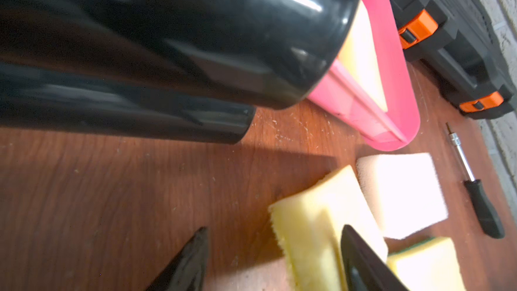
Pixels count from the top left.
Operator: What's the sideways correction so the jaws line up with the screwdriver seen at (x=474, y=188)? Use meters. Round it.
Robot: 0.32 meters right
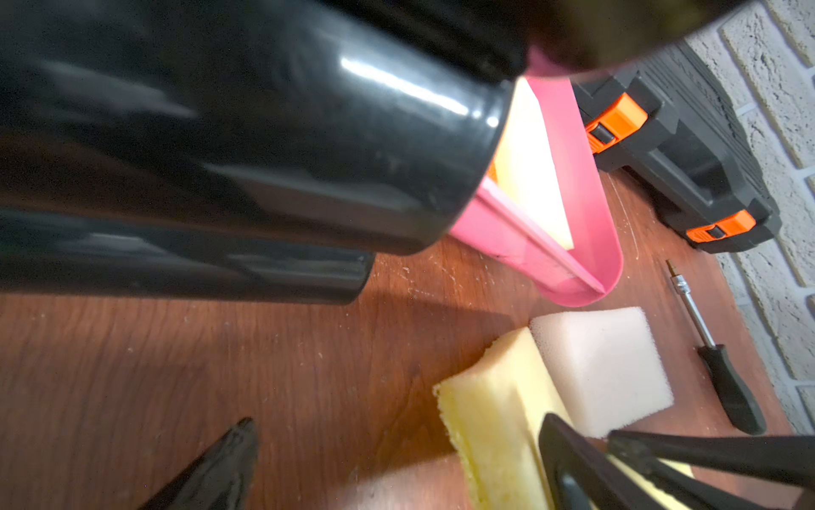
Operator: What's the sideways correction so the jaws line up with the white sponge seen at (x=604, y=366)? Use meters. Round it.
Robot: 0.13 meters right
